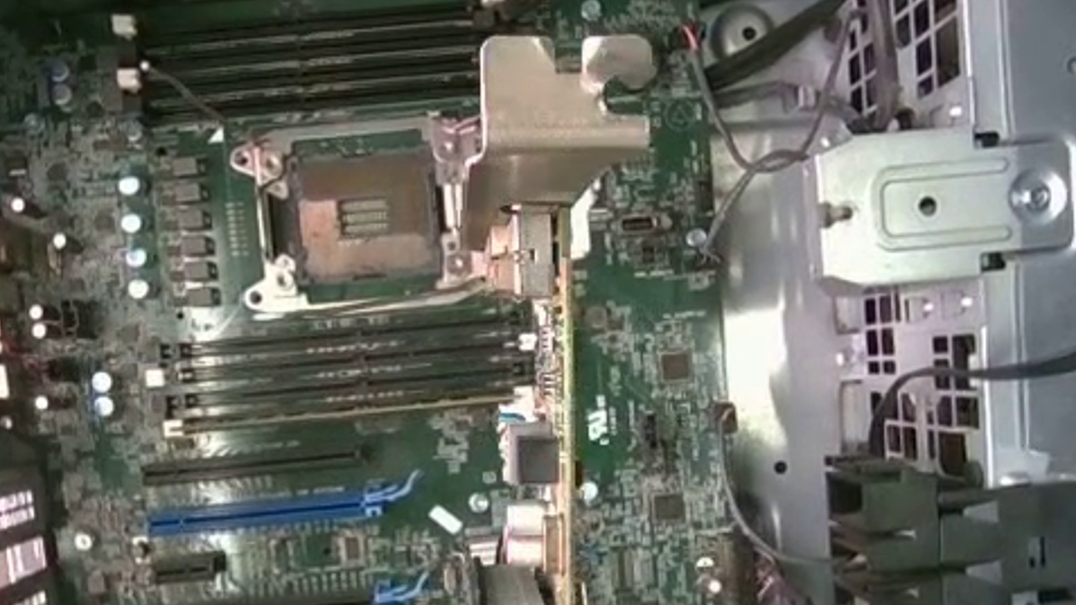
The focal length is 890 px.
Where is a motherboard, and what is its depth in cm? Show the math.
Position in the image: (303, 405)
Edge pixels: (5, 411), (720, 350)
Size in pixels = sqrt((720 - 5)^2 + (411 - 350)^2) = 718 px
Actual size ≈ 29.5 cm
Depth = focal length * actual size / size in pixels = 890 * 29.5 / 718 = 36.6 cm
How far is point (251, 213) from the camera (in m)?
0.359
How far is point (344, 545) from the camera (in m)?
0.370
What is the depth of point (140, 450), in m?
0.366
